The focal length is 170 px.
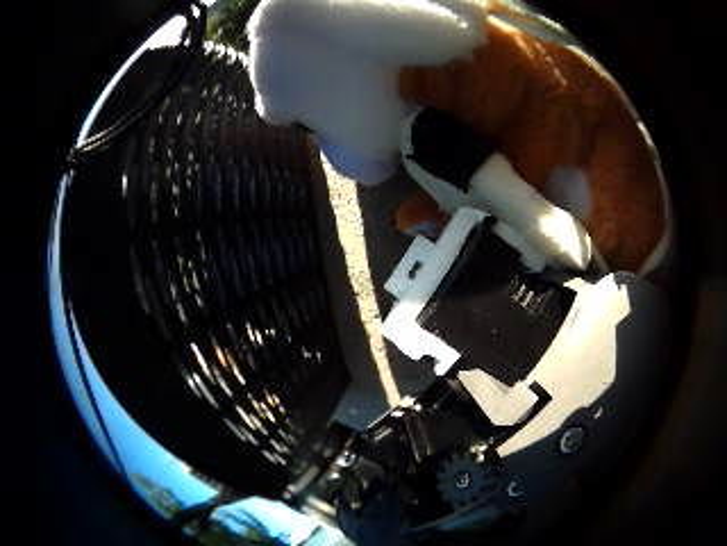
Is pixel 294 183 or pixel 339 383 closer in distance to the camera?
pixel 294 183

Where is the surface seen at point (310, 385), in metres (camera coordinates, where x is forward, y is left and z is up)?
(0.103, 0.036, -0.081)

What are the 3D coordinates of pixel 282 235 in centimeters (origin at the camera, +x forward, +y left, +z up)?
(8.6, 4.2, 1.8)

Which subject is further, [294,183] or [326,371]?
[326,371]

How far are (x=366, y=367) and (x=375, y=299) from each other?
77 mm

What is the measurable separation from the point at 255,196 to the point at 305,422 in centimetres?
14.6

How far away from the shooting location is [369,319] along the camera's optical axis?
12.5 centimetres

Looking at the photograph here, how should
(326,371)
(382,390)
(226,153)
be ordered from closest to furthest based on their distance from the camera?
(226,153) < (326,371) < (382,390)

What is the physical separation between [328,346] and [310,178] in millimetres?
121

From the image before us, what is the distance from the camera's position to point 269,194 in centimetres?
7.6

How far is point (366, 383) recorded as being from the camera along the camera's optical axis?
157 mm

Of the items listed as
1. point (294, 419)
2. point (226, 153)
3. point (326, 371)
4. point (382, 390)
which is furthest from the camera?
point (382, 390)

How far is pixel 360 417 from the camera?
195mm

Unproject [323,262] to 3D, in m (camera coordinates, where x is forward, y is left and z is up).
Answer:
(0.119, 0.027, 0.004)

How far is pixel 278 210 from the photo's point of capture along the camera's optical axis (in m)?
0.082

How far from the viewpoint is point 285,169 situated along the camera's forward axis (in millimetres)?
83

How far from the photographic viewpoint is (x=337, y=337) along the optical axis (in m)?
0.137

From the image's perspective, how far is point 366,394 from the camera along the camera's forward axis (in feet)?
0.544

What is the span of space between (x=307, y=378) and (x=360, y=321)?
0.056 meters

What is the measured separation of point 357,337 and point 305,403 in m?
0.065

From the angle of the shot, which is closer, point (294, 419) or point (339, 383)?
point (294, 419)

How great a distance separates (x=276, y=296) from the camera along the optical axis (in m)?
0.082

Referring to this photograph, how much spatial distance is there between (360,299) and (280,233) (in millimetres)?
69
